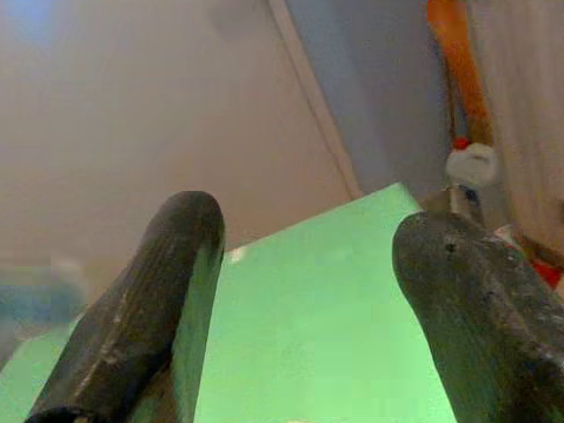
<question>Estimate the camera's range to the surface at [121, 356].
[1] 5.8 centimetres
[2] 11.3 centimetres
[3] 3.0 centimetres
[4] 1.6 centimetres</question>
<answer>[1] 5.8 centimetres</answer>
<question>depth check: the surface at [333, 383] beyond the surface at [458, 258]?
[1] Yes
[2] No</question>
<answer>[1] Yes</answer>
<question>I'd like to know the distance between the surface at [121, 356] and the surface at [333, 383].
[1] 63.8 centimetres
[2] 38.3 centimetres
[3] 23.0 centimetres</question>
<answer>[2] 38.3 centimetres</answer>
